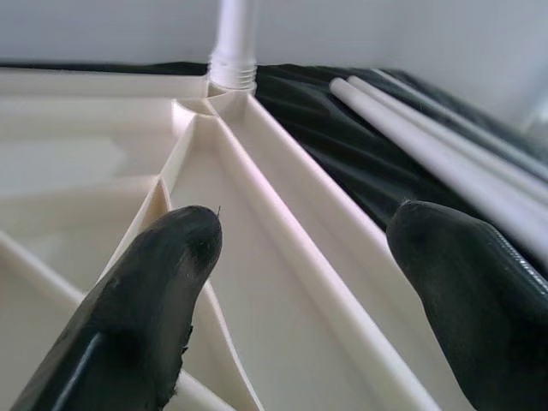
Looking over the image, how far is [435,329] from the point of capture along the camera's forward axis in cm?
7.9

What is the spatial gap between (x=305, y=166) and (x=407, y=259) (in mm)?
209

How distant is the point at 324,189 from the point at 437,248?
20.3 cm

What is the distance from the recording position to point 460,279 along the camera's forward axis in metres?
0.069

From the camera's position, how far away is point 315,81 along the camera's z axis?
53.3 centimetres

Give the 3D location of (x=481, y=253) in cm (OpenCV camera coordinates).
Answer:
(3.9, 1.0, 6.7)

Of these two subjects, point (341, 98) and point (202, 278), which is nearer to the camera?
point (202, 278)

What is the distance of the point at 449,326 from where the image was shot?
2.88 inches

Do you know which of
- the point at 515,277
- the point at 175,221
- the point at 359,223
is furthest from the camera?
the point at 359,223

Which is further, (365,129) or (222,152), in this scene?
(365,129)

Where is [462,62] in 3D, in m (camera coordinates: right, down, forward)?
(0.420, -0.317, 0.787)

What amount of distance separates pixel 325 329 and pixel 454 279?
0.435 feet

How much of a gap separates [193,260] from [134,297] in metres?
0.021

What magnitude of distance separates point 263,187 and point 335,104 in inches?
10.24

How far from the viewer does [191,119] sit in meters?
0.315

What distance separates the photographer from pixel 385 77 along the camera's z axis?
0.662 meters

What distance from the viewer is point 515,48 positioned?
2.730 ft

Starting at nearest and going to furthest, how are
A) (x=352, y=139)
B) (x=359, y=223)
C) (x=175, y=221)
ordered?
(x=175, y=221), (x=359, y=223), (x=352, y=139)

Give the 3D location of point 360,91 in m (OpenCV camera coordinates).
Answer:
(0.120, -0.160, 0.499)

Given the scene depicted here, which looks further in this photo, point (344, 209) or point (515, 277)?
point (344, 209)

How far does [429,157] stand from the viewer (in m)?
0.393

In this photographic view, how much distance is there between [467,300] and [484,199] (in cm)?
32.8

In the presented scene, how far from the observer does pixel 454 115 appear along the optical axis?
591 millimetres
